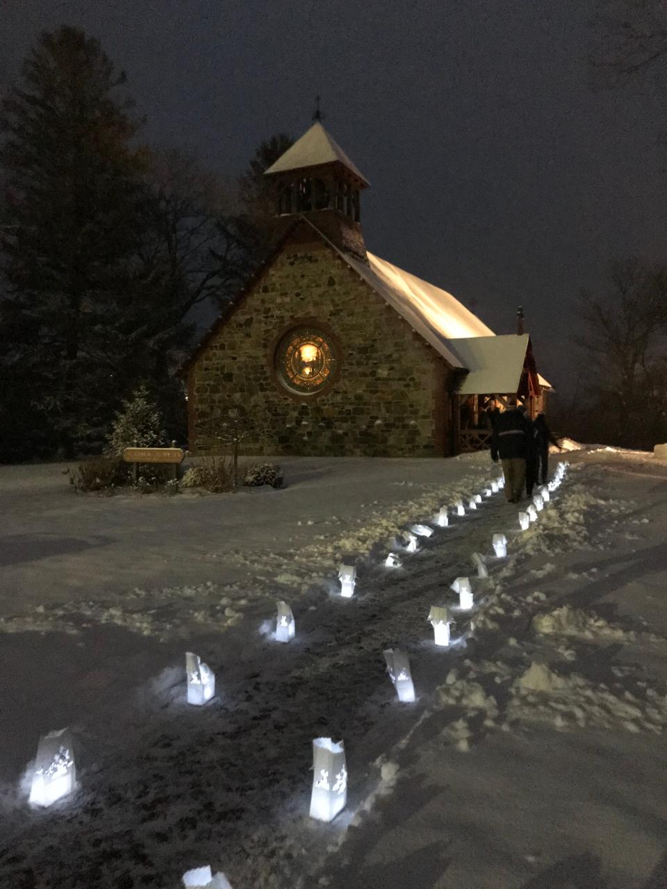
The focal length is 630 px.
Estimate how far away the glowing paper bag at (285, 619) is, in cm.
475.8
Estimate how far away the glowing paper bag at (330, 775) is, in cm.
261.7
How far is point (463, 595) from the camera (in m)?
5.344
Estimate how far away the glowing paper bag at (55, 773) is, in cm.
291.0
